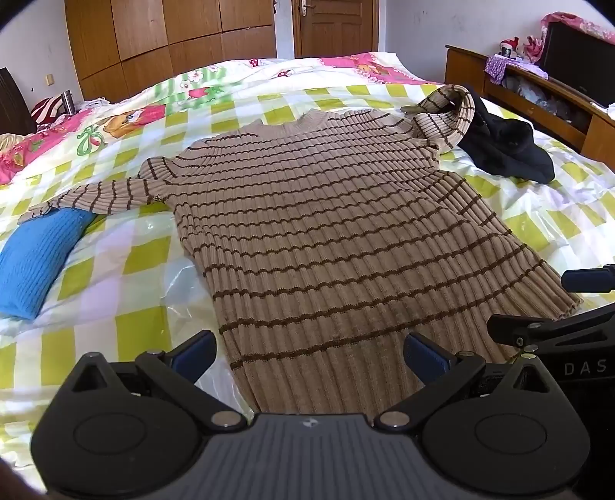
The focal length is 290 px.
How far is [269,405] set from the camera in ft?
0.595

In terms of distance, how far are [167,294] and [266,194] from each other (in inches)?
6.87

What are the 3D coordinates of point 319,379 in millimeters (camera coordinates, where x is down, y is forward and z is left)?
(81, 196, -7)

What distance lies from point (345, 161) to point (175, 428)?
1.265 feet

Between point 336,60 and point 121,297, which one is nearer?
point 121,297

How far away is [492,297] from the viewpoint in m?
0.229

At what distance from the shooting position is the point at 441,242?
0.268 meters

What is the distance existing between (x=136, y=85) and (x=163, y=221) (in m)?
2.221

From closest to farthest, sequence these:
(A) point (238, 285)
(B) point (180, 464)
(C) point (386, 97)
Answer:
1. (B) point (180, 464)
2. (A) point (238, 285)
3. (C) point (386, 97)

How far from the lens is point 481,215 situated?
28.7 cm

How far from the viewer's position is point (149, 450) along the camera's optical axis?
1.75 inches

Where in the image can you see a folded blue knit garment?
(35, 257)

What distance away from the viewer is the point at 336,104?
0.529m

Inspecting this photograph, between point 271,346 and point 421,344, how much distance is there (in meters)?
0.122

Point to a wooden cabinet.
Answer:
[538,99]

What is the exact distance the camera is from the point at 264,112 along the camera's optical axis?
532 mm

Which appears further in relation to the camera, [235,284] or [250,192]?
[250,192]

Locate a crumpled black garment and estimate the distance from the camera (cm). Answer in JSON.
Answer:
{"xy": [502, 146], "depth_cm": 35.6}

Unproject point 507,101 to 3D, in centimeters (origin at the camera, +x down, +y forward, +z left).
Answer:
(-74.4, 89.8, -89.0)

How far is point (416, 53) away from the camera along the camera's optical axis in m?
1.908
